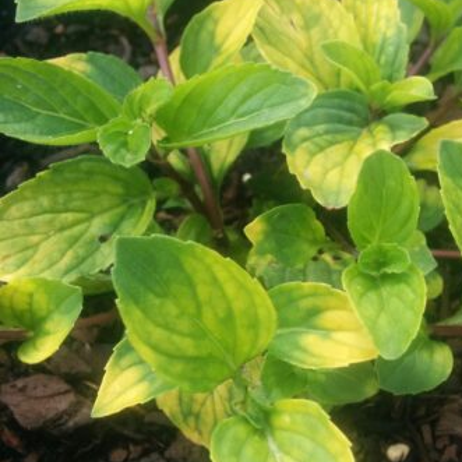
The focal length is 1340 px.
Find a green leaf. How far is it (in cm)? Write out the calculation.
Location: (190, 310)
Edge pixels: (116, 247), (249, 360)
Apparent size = √((249 − 116)² + (360 − 247)²) = 175 px
Real size ≈ 4.0 cm
Depth = focal length × real size ÷ apparent size = 1340 × 4.0 ÷ 175 = 30.6 cm
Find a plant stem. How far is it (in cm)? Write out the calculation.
Location: (191, 154)
Edge pixels: (155, 20), (219, 237)
Apparent size = √((219 − 155)² + (237 − 20)²) = 226 px
Real size ≈ 6.6 cm
Depth = focal length × real size ÷ apparent size = 1340 × 6.6 ÷ 226 = 39.1 cm
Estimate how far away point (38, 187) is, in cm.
36.2
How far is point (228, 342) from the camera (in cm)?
31.7
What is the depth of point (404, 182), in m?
0.337
